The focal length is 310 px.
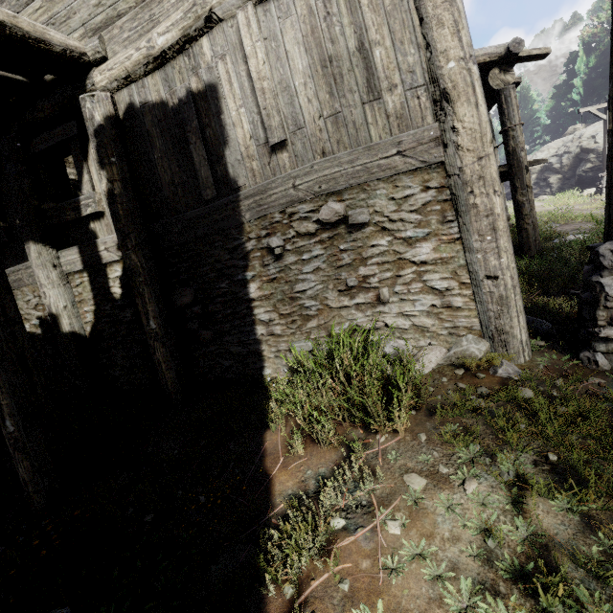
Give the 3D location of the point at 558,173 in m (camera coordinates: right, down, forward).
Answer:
(19.38, -10.18, 23.53)

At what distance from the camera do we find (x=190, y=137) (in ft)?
14.3

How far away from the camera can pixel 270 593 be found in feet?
6.16

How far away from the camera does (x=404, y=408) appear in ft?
9.37

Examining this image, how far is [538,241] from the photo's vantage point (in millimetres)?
7711

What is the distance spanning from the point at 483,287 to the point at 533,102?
51837 millimetres

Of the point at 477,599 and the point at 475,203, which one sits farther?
the point at 475,203

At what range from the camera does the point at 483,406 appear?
299 centimetres

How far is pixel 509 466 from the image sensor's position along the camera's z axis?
7.73 feet

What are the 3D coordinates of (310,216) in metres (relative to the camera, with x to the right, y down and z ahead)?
(0.06, -1.21, 4.13)

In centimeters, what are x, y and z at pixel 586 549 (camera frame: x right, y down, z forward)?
(162, 140, 177)

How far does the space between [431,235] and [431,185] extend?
22.7 inches

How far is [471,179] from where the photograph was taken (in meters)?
3.37

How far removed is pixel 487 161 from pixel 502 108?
228 inches

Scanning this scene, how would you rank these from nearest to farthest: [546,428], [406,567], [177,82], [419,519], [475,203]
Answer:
[406,567]
[419,519]
[546,428]
[475,203]
[177,82]

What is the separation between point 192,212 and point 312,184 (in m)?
1.91

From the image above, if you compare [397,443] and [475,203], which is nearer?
[397,443]

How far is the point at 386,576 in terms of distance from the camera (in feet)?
6.10

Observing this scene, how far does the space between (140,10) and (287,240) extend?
3.88 meters

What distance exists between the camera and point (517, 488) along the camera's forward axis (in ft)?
7.16

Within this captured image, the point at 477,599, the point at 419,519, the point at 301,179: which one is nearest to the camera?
the point at 477,599

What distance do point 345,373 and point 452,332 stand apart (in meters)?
1.45
